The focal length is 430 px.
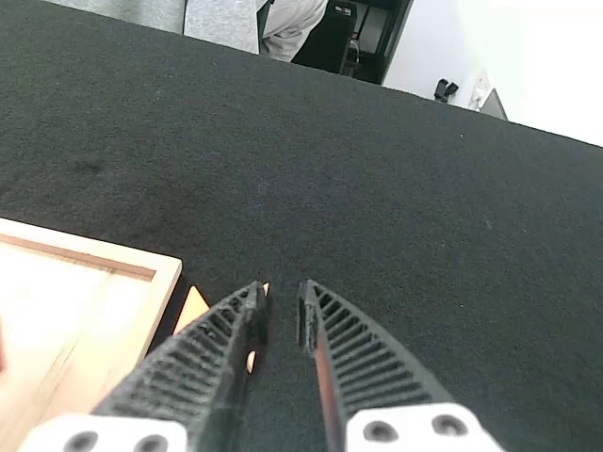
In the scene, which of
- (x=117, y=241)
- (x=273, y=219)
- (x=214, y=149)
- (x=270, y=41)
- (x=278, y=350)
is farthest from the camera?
(x=270, y=41)

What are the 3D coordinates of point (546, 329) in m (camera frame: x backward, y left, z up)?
(-0.239, -0.140, -0.061)

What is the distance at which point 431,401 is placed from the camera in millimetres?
87

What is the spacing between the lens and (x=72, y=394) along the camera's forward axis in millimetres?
182

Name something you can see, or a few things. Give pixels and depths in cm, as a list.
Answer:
- tray (85, 260): 22.3 cm

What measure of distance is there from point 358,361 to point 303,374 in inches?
4.35

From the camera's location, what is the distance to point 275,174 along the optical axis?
0.939 ft

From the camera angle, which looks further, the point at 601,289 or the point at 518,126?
the point at 518,126

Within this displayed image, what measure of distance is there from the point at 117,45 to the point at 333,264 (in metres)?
0.265

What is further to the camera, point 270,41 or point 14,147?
point 270,41

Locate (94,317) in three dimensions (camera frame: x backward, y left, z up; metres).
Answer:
(-0.204, 0.096, -0.047)

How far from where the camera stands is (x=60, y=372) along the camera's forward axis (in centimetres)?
18.7

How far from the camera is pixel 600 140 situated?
552 millimetres

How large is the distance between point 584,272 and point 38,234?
0.322 m

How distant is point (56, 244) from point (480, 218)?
0.257 meters

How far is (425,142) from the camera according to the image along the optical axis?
333 millimetres

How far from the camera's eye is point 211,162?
285 mm

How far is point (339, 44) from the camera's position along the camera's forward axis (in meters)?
0.895
